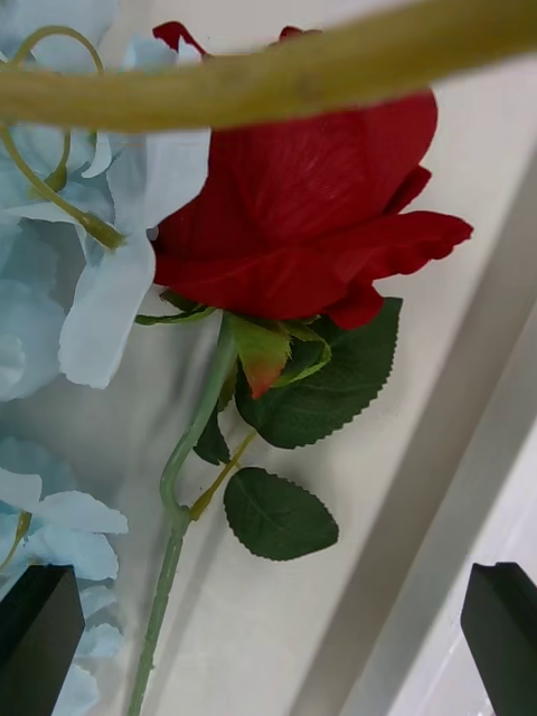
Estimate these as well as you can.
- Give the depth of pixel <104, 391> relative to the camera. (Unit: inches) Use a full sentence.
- From the lens, pixel <104, 391> is about 6.5 inches away.
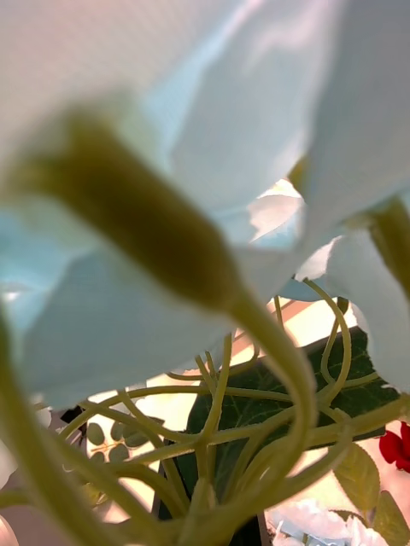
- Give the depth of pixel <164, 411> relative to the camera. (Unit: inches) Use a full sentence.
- From the lens, pixel <164, 411> is about 22.1 inches away.
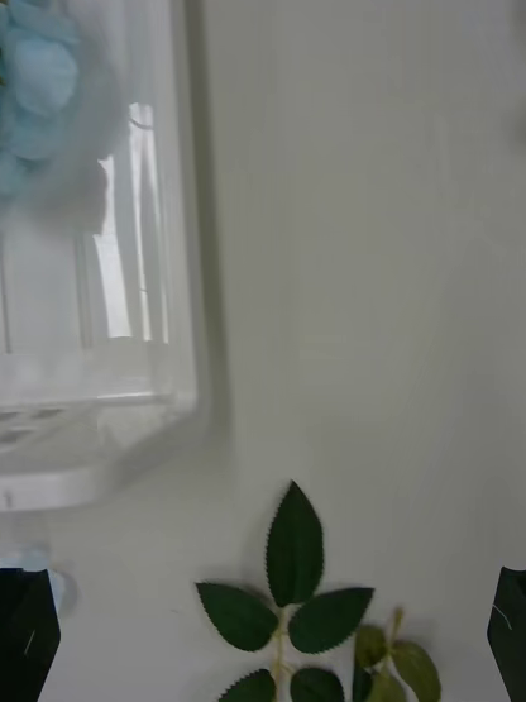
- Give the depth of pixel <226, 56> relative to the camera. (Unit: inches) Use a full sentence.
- From the lens, pixel <226, 56> is about 11.9 inches away.
